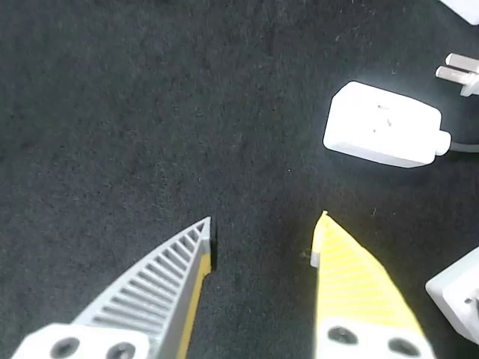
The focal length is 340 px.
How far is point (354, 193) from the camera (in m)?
0.17
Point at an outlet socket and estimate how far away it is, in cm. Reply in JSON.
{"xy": [385, 123], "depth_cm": 15.5}
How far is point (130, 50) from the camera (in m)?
0.19
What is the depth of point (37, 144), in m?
0.18
